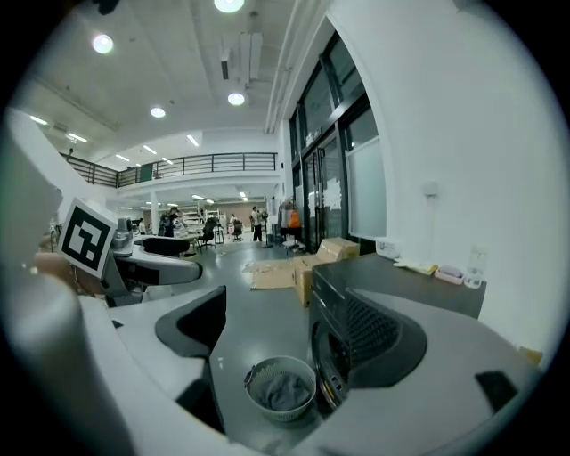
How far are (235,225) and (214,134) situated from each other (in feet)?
13.005

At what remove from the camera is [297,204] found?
4.132m

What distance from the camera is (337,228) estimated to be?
87.04 inches

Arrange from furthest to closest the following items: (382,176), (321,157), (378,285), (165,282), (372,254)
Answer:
(321,157) > (382,176) > (372,254) > (378,285) > (165,282)

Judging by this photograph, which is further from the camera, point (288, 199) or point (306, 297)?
point (288, 199)

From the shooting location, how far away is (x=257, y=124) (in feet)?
14.724

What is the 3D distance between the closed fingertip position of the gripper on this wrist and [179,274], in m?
0.118

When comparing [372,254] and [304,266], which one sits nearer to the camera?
[372,254]

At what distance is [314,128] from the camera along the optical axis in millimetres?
2765

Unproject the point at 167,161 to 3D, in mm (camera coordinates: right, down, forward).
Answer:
(-4715, -2577, 4097)

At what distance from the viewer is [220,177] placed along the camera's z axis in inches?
178.04

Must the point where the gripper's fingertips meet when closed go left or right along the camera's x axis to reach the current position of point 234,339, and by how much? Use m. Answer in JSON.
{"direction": "left", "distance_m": 0.445}

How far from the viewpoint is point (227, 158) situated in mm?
4595

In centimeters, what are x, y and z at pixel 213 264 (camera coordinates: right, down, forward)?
(-162.8, 89.7, 278.5)

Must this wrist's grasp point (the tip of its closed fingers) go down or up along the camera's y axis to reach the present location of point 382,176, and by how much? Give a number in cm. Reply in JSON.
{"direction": "up", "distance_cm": 60.3}

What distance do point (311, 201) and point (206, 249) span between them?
3640mm

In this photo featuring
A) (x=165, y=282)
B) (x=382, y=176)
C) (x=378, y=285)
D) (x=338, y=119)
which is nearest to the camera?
(x=165, y=282)

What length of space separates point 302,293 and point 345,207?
133.4 centimetres

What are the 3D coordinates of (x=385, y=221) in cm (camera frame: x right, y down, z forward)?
(113.1, -4.8, 131.5)

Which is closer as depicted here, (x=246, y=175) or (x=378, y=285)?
(x=378, y=285)

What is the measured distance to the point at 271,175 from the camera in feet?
16.088

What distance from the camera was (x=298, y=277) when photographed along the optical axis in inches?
61.64

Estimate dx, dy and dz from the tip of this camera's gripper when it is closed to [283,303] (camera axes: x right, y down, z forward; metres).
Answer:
(-0.009, 0.905, 1.416)

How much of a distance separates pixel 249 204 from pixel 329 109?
16.240 ft

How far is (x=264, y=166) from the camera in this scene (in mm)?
4901

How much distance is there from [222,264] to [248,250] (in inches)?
46.55

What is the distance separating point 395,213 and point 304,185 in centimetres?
268.1
